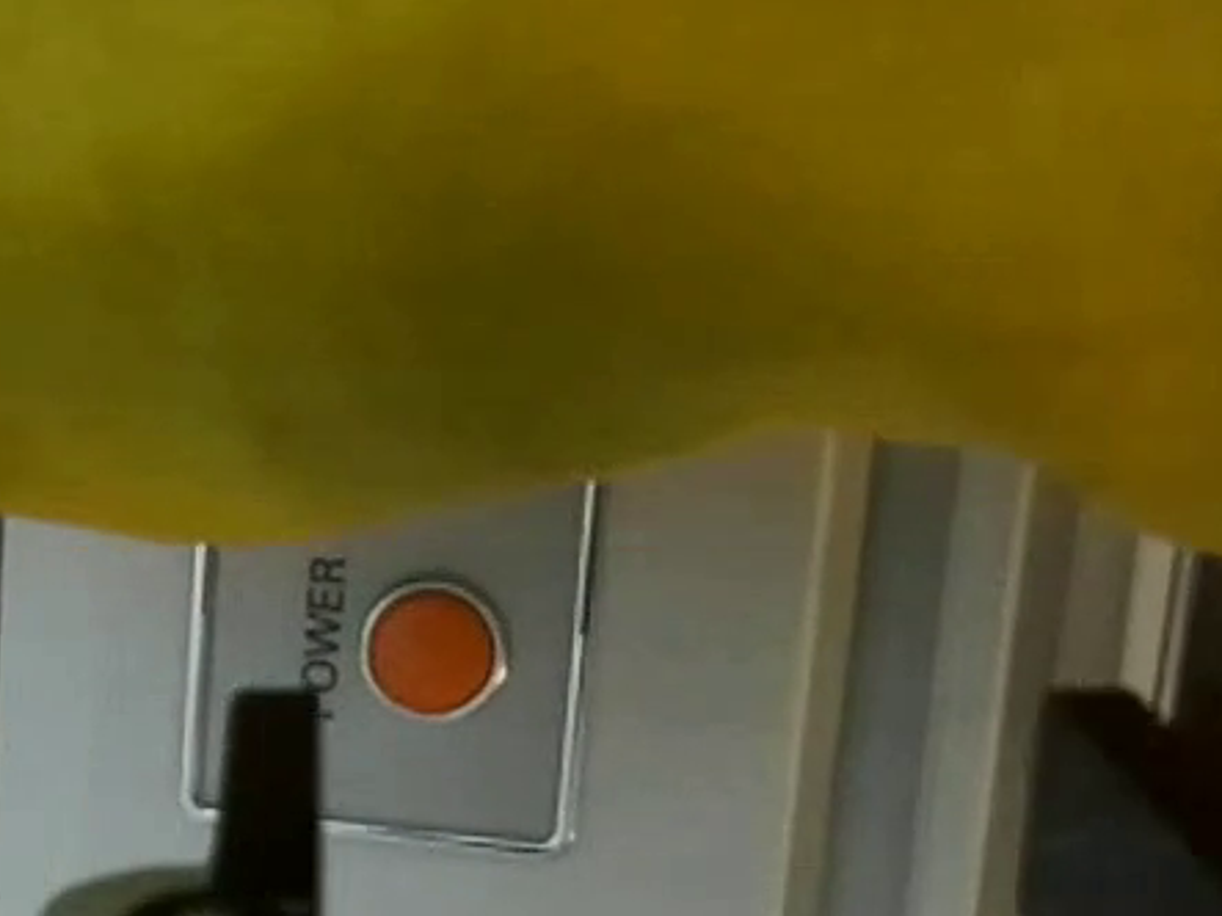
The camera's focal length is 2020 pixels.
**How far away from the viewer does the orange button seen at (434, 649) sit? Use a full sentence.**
The orange button seen at (434, 649) is at a depth of 0.244 meters.

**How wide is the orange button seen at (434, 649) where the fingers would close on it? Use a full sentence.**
The width of the orange button seen at (434, 649) is 0.017 meters.

